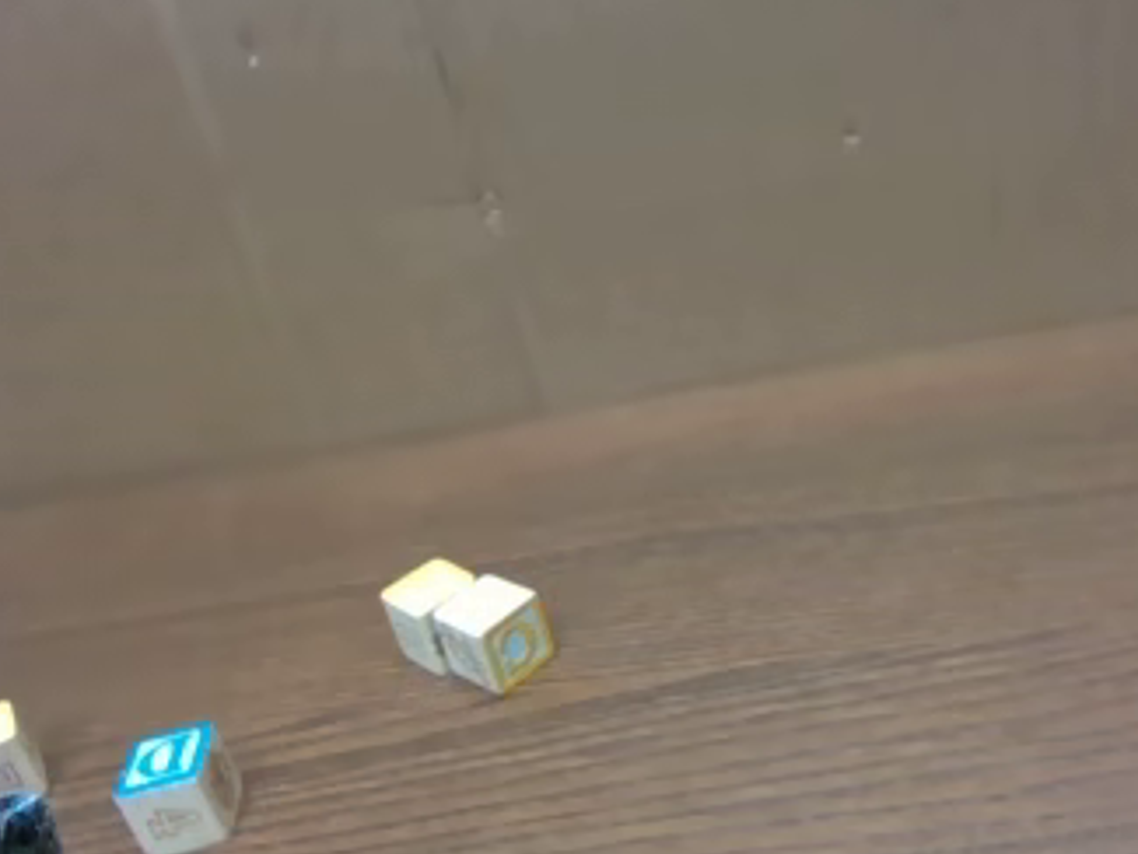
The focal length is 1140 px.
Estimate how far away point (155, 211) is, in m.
0.638
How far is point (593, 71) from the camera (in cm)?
56.8
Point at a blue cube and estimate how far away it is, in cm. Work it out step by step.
Position in the image: (173, 789)
Endpoints: (152, 735), (204, 849)
Apparent size = sqrt((204 - 152)**2 + (849 - 735)**2) = 125 px
True size ~ 4.4 cm
Distance from the camera = focal length * true size / apparent size = 1140 * 4.4 / 125 = 40.1 cm
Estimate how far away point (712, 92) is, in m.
0.563
